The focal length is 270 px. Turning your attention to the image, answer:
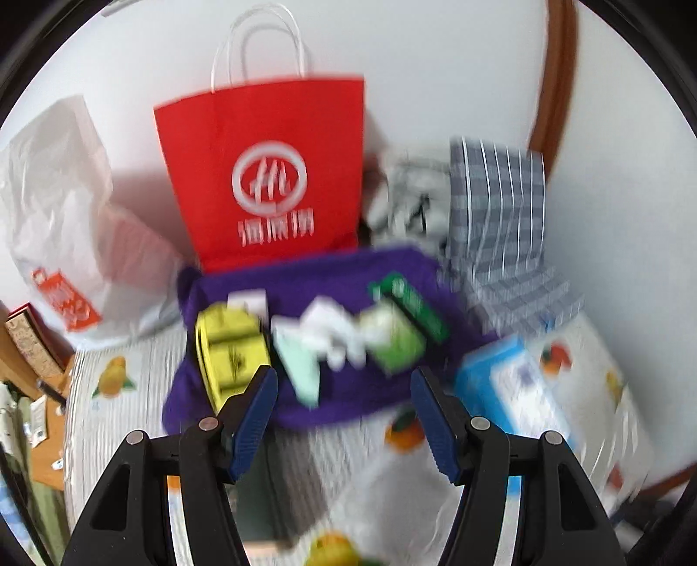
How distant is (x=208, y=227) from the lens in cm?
29.0

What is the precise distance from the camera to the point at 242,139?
0.744ft

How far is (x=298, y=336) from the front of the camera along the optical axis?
0.860ft

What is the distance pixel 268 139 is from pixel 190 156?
87mm

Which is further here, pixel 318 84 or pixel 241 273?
pixel 241 273

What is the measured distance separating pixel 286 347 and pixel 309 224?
6.23 inches

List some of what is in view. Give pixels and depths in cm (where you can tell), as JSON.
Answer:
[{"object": "white plastic bag", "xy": [65, 209]}, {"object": "purple tray", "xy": [349, 409], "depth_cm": 23.6}]

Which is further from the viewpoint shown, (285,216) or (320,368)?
(285,216)

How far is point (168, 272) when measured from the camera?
0.977ft

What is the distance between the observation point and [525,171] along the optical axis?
0.339m

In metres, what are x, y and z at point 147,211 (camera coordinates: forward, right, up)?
(0.327, -0.317, 0.147)

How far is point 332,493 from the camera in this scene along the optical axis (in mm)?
204

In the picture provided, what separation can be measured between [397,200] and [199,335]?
313mm

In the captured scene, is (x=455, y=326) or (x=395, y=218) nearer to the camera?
(x=455, y=326)

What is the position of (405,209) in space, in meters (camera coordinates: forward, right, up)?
(0.371, 0.090, 0.136)

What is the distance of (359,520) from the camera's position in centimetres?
18.6

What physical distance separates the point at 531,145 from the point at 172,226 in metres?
0.780

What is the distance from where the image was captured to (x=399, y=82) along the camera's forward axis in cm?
31.2
